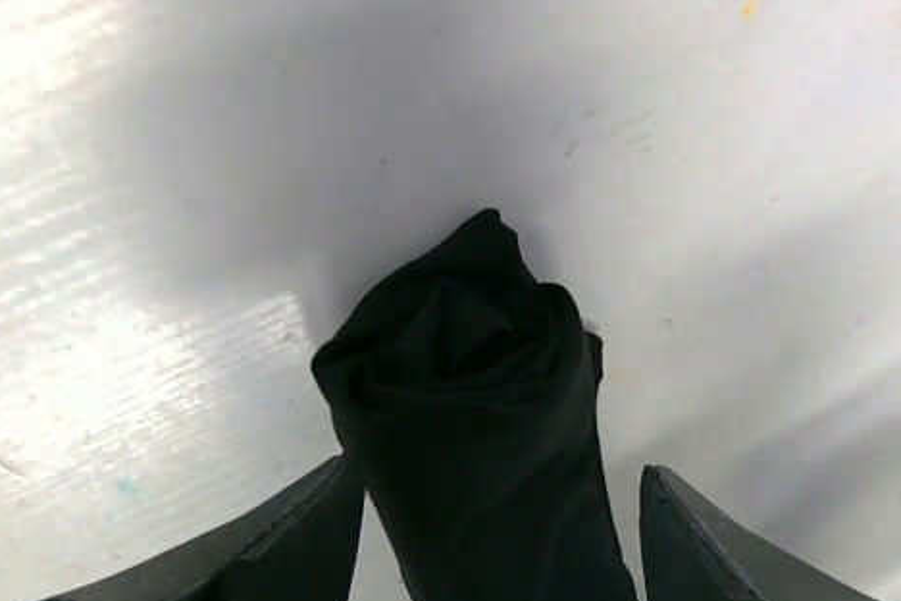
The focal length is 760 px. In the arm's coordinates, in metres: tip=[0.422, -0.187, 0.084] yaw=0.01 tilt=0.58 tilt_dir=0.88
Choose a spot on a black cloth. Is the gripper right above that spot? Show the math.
Black cloth: at (459, 378)
Spot straight below the gripper: (459, 417)
Gap right in the image ~ 0.003 m
Gap up in the image ~ 0.004 m
Image right, in the arm's axes = (cos(yaw), sin(yaw)) = (cos(0.01), sin(0.01)) = (1.000, 0.010)
Image up, in the arm's axes = (-sin(yaw), cos(yaw)) = (-0.010, 1.000)
Move = gap right * image right + gap up * image up = 0.003 * (1.000, 0.010) + 0.004 * (-0.010, 1.000) = (0.003, 0.004) m
Goal = tip + move = (0.422, -0.187) + (0.003, 0.004) = (0.425, -0.183) m
Distance to move = sqrt(0.003**2 + 0.004**2) = 0.005 m
Lined up (within 0.02 m)? 0.005 < 0.02, so yes
